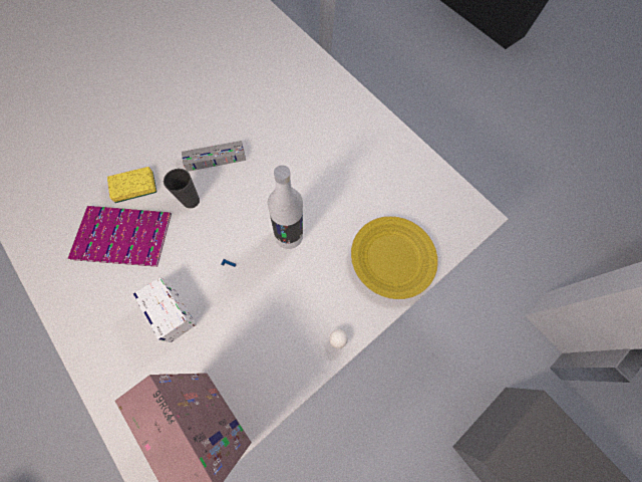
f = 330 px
camera-nearest of point <197, 399> and the box seen at <164, 310> ... point <197, 399>
real distance the ball seen at <338, 338> to the bottle seen at <286, 210> (cm) ... 31.3
viewer distance to the bottle seen at <286, 210> (cm) ... 67.0
the ball seen at <338, 338> observed depth (cm) ... 73.9
farther target (point <306, 438>, point <288, 239>) ... point <306, 438>
further back: point <278, 441> or point <340, 367> ... point <278, 441>
point <245, 244> z-depth (cm) ... 85.6
